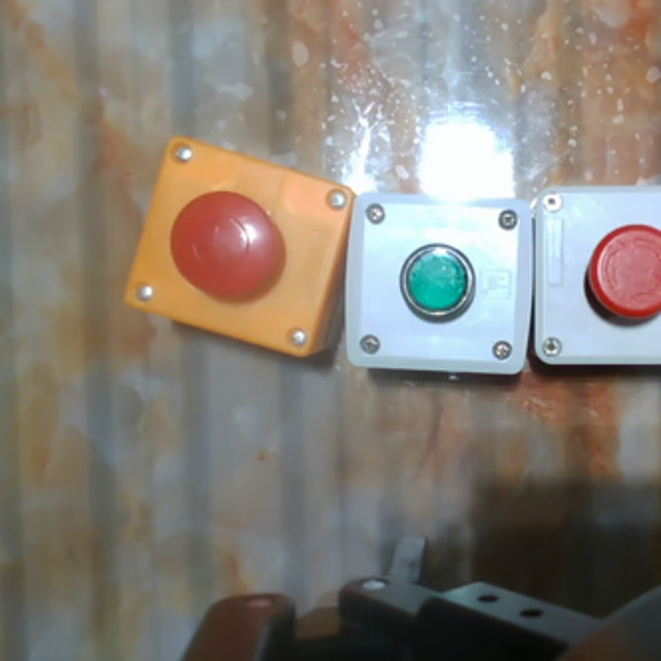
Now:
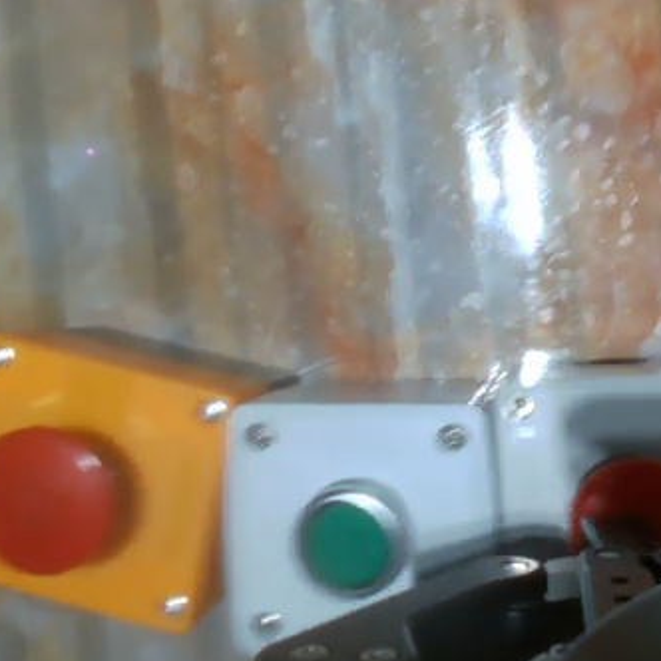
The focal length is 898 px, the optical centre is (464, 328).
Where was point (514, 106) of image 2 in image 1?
[545, 17]
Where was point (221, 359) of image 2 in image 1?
hidden
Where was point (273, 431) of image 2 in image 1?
[384, 211]
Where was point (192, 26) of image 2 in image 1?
out of view
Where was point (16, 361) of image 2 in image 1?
[198, 157]
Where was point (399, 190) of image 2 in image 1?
[456, 73]
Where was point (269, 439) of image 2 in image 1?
[381, 216]
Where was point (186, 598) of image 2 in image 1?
[307, 334]
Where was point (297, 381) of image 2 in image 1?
hidden
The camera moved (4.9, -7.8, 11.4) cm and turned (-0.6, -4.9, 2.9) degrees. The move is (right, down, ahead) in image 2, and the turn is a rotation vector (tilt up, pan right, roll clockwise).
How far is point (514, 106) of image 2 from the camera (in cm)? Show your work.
In image 1: (545, 17)
Lens distortion: small
Corrected for the turn = (545, 17) rotated by (0.6, 4.9, -2.9) degrees = (607, -3)
Parallax in y = -3 - 106 = -109 px
Pixels from centre = -3 - 328 = -331 px
Depth = (focal length * move down - pixels from centre * move ahead) / parallax = (898 * (-7.8) - (-331) * 11.4) / (-109) = (-7004.4 - (-3773.4)) / (-109) = -3231 / (-109) = 29.6 cm
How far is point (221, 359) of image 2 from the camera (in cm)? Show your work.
In image 1: hidden, so can't triangulate
Depth ≈ 32.0 cm
